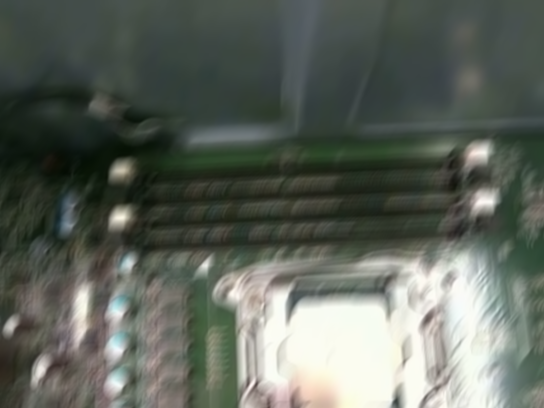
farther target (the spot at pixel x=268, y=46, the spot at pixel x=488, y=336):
the spot at pixel x=488, y=336
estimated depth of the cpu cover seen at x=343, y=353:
19.7 centimeters
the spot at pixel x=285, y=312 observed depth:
20.3 centimeters
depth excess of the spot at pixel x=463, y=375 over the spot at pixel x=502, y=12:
6.0 centimeters
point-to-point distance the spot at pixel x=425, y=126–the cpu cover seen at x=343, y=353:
10.2 centimeters
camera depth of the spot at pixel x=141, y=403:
20.2 centimeters
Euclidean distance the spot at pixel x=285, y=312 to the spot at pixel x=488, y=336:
8.5 centimeters
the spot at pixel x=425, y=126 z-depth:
21.9 centimeters
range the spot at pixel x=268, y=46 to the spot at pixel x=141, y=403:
14.8 centimeters
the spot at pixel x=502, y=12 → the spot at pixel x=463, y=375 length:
13.7 centimeters
